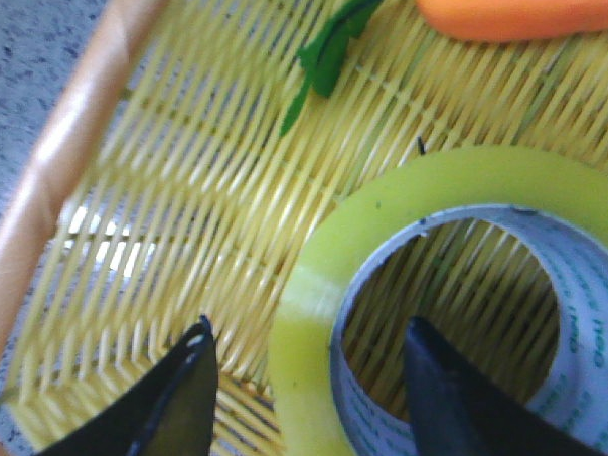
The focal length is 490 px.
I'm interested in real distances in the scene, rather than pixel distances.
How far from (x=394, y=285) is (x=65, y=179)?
0.111m

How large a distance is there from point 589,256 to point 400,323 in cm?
6.7

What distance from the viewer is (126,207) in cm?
14.3

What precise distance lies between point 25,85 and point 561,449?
0.209 m

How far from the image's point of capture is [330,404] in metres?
0.125

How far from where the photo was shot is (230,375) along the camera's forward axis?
0.179 metres

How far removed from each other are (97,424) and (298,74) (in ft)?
0.419

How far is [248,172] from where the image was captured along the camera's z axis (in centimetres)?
17.1

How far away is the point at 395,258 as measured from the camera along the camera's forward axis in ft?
0.579

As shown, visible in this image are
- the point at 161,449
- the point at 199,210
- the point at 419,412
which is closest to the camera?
the point at 161,449

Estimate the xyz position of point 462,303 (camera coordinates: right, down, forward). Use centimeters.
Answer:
(5.6, 2.7, 17.6)

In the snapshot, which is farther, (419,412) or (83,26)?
(83,26)

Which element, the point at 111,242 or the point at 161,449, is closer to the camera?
the point at 161,449

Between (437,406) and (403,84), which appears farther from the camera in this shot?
(403,84)

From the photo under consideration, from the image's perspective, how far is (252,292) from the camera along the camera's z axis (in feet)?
0.583

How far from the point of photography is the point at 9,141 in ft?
0.634

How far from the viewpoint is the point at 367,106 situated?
6.89 inches

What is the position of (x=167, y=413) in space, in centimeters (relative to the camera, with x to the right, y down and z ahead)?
(-2.2, 3.0, 8.0)

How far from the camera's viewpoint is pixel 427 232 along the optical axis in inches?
6.91

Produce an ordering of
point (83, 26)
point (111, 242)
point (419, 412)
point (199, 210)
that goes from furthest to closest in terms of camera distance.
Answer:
1. point (83, 26)
2. point (199, 210)
3. point (111, 242)
4. point (419, 412)

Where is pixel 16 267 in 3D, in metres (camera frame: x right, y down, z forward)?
(-0.073, 0.010, 0.127)

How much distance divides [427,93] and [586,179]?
0.223 feet
